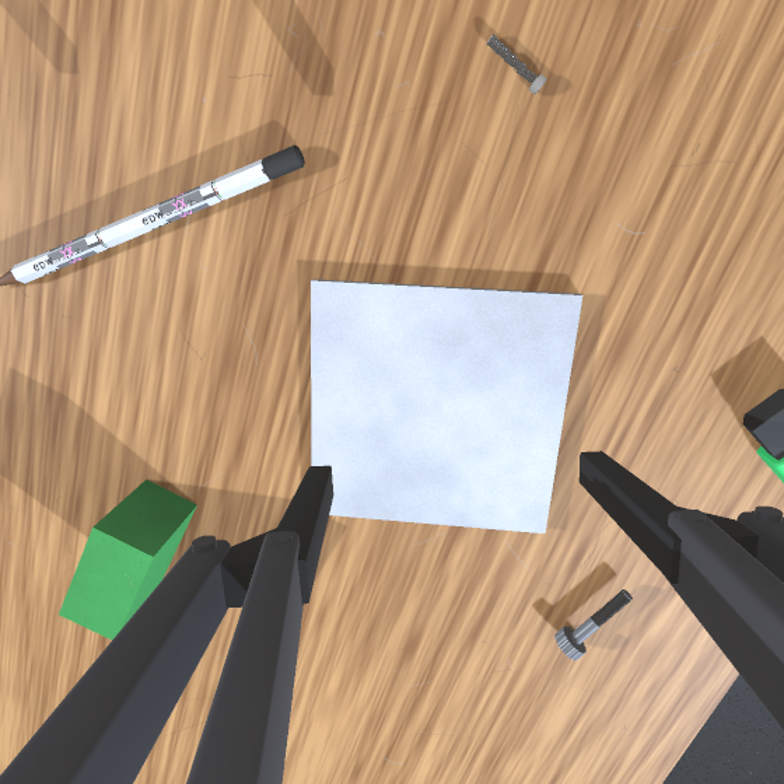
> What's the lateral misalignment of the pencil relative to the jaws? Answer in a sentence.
It's 11.0cm left.
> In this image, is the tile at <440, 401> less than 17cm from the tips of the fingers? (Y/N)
Y
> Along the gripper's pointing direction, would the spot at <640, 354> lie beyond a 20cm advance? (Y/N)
N
